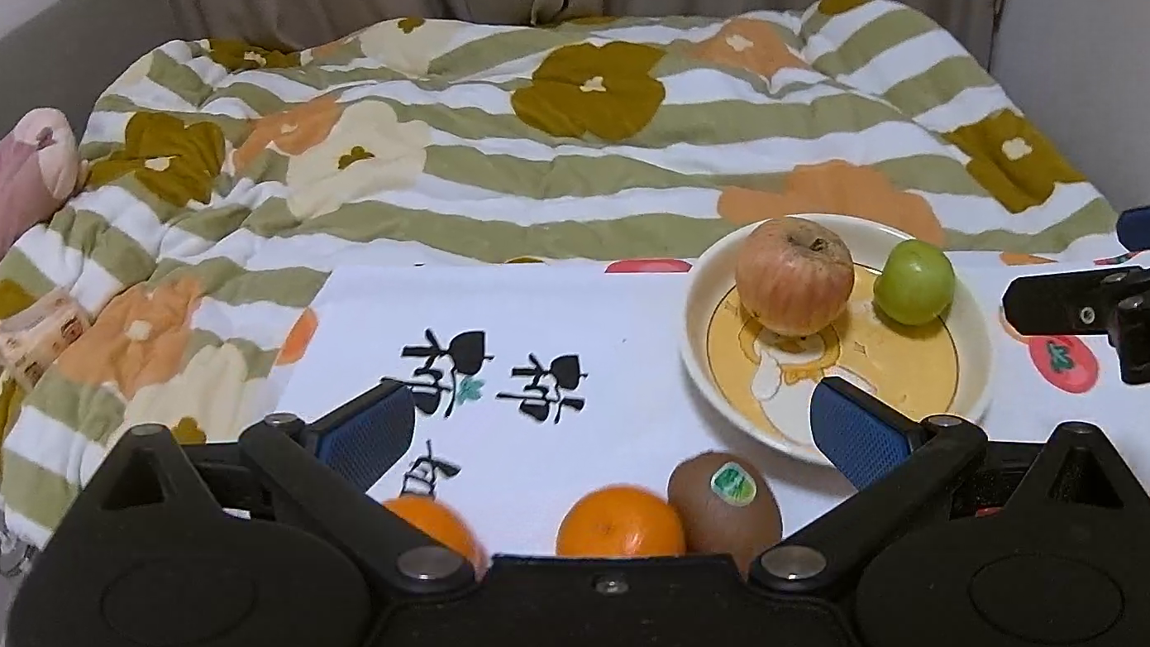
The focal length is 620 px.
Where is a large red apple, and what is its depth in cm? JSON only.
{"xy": [793, 265], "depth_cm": 33.6}
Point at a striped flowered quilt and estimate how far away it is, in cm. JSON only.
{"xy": [246, 169], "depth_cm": 92.3}
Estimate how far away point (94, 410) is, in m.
0.547
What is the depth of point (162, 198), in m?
0.833
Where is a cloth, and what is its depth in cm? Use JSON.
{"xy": [609, 318], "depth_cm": 40.8}
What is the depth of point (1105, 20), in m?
0.822
